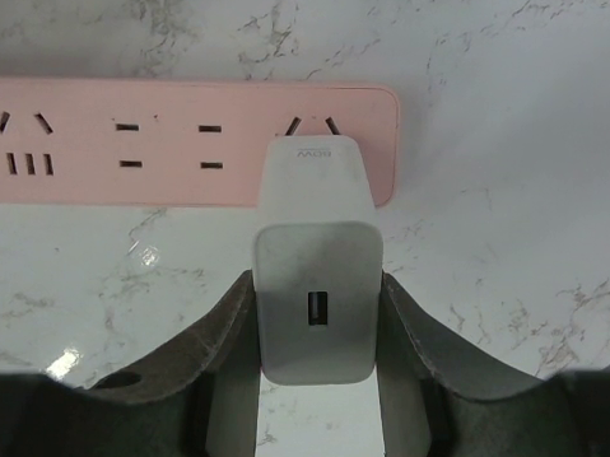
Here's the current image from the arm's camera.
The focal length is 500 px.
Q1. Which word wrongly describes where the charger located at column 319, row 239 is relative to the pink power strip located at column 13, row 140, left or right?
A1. left

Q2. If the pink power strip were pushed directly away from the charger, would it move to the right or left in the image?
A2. left

